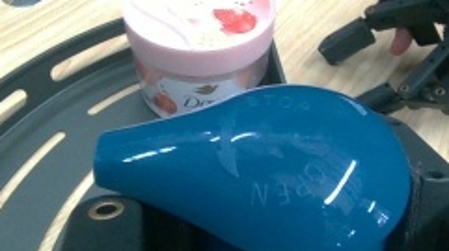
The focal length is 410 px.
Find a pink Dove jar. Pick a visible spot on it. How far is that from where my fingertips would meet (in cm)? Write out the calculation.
Where the fingertips would meet: at (278, 157), depth ~ 11.4 cm
Pink Dove jar: at (198, 4), depth ~ 24.9 cm
Forward = object depth - fingertip depth = 24.9 - 11.4 = 13.5 cm
Right of the fingertips ~ -3.8 cm
Down from the fingertips ~ -8.5 cm
Straight-line distance = sqrt(forward**2 + right**2 + down**2) = sqrt(13.5**2 + (-3.8)**2 + (-8.5)**2) = 16.4 cm
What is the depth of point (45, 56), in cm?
26.3
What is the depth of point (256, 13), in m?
0.248
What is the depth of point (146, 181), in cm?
7.3
